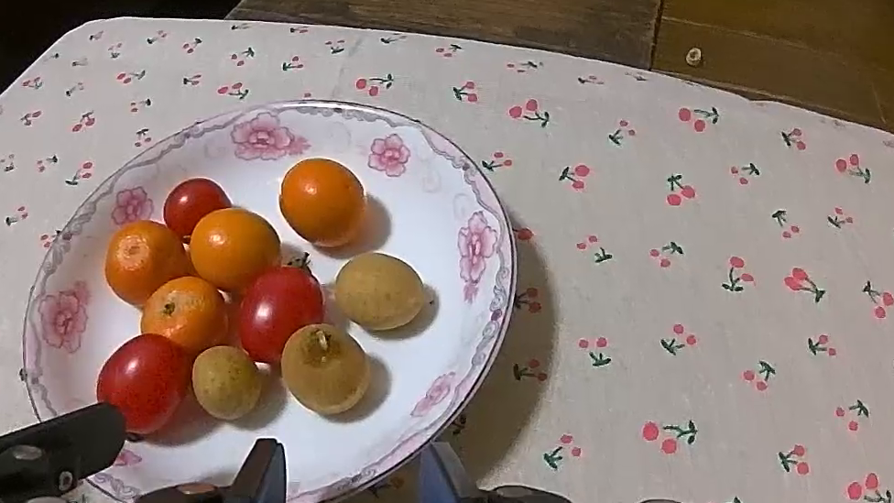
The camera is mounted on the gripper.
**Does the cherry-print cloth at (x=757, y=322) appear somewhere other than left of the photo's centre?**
yes

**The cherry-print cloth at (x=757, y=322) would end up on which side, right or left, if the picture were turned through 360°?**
right

